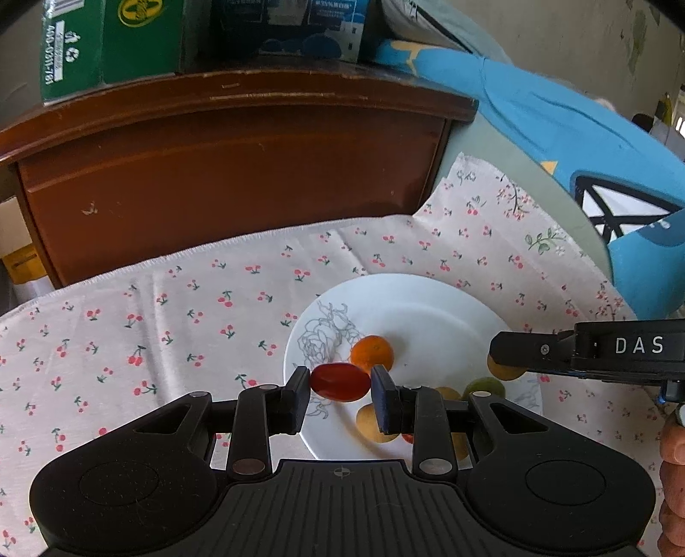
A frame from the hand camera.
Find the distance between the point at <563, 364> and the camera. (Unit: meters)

0.109

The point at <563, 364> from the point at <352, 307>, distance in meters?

0.174

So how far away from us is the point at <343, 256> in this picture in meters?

0.316

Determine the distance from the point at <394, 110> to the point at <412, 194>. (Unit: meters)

0.123

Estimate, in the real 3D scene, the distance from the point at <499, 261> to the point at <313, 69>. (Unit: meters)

0.270

